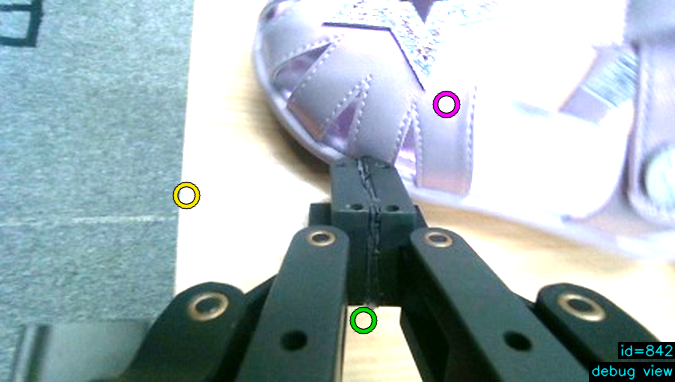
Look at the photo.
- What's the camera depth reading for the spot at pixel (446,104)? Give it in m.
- 0.102 m
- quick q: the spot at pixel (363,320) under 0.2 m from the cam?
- yes
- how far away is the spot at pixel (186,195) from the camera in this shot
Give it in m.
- 0.107 m
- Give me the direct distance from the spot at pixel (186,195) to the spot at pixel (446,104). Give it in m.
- 0.084 m
